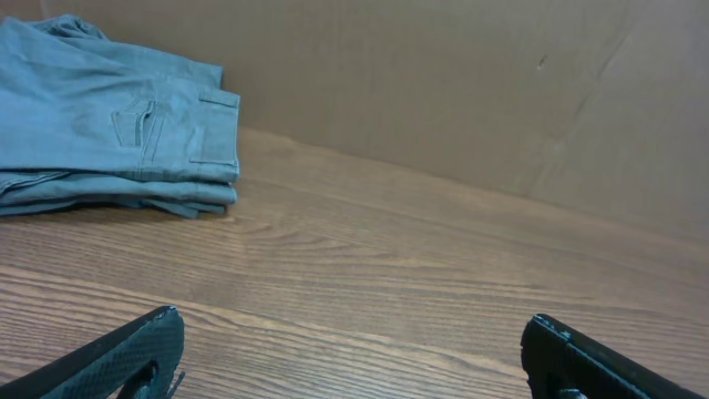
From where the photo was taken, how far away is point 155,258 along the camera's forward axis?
312mm

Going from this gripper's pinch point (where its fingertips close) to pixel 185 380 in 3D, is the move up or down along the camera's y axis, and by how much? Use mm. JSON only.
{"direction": "down", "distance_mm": 84}

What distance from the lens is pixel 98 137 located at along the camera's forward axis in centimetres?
34.0

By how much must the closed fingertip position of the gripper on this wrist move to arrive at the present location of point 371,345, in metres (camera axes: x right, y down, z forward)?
(0.014, 0.086, 0.202)

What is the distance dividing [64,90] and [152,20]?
165 millimetres

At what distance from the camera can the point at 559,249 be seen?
0.530 m

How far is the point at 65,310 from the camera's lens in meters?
0.251

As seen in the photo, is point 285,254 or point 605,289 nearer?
point 285,254

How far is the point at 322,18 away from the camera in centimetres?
50.8

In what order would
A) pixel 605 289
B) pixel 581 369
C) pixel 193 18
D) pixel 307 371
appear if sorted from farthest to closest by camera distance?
1. pixel 193 18
2. pixel 605 289
3. pixel 307 371
4. pixel 581 369

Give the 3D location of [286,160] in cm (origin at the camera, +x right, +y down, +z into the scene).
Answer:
(-10.4, -6.0, 53.6)

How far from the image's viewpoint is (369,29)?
51.6cm

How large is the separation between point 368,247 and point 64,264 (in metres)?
0.276

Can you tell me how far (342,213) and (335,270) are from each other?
0.109m

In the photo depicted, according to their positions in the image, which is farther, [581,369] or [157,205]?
[157,205]

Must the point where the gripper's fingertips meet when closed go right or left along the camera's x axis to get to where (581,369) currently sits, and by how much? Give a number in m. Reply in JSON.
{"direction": "right", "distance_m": 0.047}

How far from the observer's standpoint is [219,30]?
0.518 metres

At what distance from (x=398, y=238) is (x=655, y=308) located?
0.350 m

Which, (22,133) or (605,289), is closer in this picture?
(22,133)

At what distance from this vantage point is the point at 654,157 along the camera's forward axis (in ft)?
2.037

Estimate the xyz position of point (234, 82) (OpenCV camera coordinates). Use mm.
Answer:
(-190, -184, 558)

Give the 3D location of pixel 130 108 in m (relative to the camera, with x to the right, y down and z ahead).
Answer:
(-0.258, -0.105, 0.407)

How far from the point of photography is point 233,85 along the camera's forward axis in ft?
1.842

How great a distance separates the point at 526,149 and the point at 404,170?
0.211 meters

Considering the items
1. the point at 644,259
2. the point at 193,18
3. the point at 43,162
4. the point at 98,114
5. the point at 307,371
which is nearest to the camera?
the point at 307,371

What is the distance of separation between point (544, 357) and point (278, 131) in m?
0.565

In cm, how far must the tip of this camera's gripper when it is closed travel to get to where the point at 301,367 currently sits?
19.5
